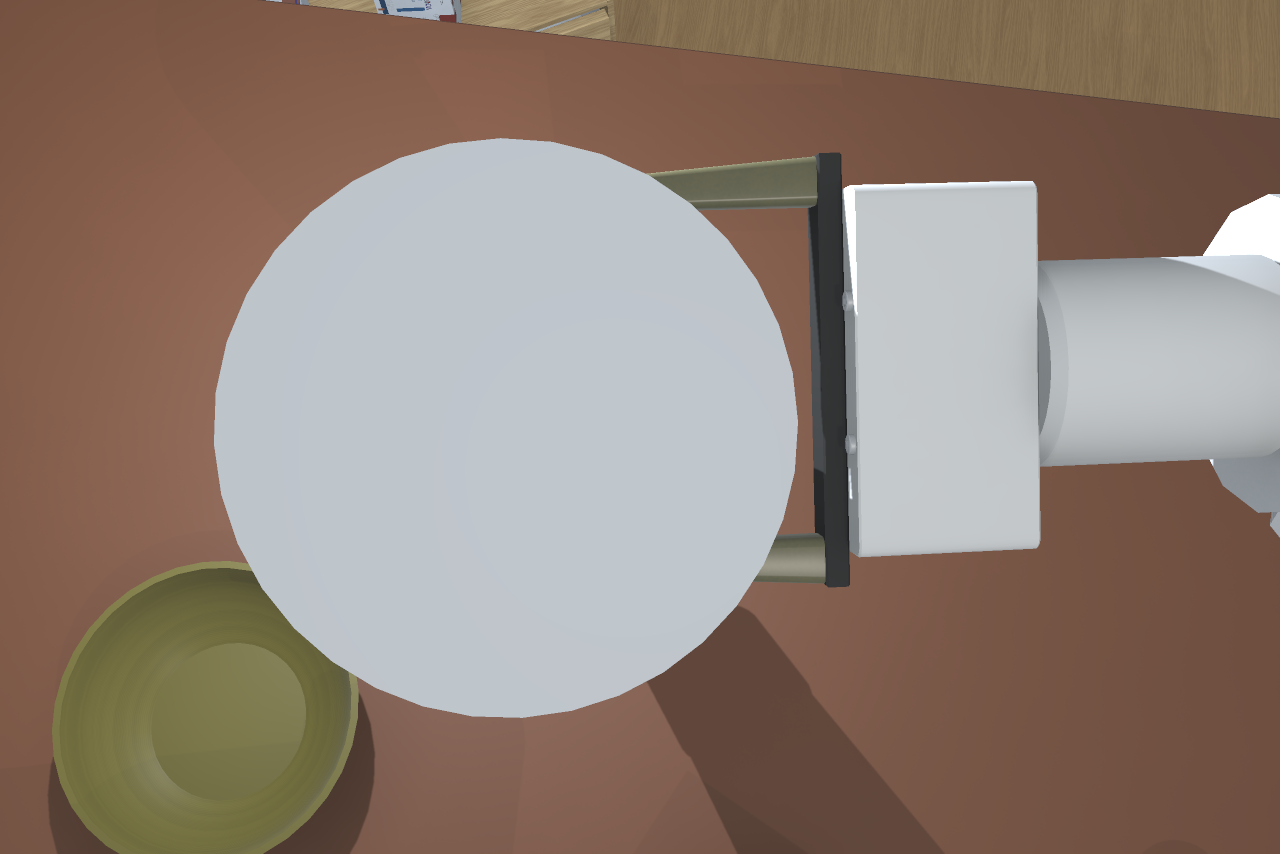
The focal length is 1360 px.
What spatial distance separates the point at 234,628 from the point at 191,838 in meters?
0.089

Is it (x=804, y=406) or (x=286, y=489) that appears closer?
(x=286, y=489)

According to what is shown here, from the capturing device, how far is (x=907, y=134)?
2.229 feet

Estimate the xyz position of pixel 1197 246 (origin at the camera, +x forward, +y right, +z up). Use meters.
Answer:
(0.655, 0.269, 0.087)

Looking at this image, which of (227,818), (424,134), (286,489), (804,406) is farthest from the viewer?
(424,134)

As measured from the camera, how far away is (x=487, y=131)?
0.685 meters

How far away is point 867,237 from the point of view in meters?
0.316

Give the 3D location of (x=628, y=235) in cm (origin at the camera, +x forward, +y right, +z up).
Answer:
(17.7, -0.2, 2.5)

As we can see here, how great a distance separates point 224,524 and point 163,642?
6.0 centimetres

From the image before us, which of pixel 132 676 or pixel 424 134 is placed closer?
pixel 132 676

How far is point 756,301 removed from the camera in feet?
0.588

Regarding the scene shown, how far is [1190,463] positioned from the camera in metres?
0.620

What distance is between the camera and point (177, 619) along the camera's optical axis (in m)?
0.591

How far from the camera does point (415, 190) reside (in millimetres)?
174

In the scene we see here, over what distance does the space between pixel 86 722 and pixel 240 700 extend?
6.2 cm

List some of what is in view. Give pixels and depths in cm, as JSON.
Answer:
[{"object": "bottle", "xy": [505, 428], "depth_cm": 17.7}]

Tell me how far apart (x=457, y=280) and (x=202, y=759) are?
1.532ft

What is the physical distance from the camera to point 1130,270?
12.84 inches
